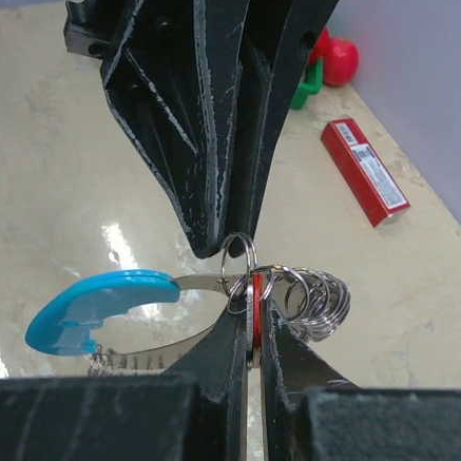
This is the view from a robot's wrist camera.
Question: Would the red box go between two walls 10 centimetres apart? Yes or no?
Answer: Yes.

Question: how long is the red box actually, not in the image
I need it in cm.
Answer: 19.1 centimetres.

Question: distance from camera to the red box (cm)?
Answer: 63.4 centimetres.

